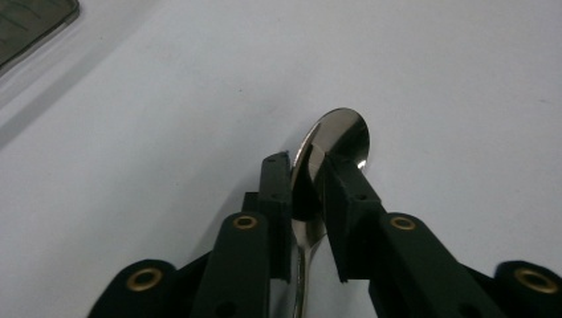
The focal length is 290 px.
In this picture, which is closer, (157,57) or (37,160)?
(37,160)

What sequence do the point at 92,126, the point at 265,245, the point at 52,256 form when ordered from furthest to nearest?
the point at 92,126, the point at 52,256, the point at 265,245

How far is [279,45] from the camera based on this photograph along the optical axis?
149 millimetres

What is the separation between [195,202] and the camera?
11.4cm

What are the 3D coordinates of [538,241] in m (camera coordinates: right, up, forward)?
(0.103, -0.033, 0.114)

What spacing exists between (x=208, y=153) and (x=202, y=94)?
3.1cm

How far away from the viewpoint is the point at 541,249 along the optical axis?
11.3cm

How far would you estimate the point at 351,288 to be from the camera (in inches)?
4.09

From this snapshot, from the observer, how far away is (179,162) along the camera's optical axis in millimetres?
121

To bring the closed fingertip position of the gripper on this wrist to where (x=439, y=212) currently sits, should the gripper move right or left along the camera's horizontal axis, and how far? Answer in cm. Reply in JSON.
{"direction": "right", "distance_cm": 5.5}

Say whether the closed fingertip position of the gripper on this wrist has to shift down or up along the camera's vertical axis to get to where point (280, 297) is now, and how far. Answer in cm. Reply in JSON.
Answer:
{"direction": "down", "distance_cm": 3.4}

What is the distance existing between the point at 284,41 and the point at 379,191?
9.0 cm

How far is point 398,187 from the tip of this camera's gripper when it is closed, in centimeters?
4.0

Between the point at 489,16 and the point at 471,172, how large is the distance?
0.10 m

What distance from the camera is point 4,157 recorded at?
0.12m

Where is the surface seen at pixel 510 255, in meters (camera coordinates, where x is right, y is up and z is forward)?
(0.090, -0.038, 0.111)

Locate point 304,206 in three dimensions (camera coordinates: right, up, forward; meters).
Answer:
(0.008, -0.016, 0.096)

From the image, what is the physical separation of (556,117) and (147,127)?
0.19 metres

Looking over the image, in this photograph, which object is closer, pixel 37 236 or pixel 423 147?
pixel 37 236

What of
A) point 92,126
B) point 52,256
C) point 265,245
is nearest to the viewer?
point 265,245

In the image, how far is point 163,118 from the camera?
129 mm

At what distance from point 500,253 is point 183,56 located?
164mm

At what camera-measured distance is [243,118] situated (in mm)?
131

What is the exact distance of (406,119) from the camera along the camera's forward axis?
0.13 metres

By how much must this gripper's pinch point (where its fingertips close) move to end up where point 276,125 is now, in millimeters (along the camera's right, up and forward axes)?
(-12, 23, 16)

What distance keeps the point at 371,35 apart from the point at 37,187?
17.1cm

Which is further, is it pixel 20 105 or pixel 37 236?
pixel 20 105
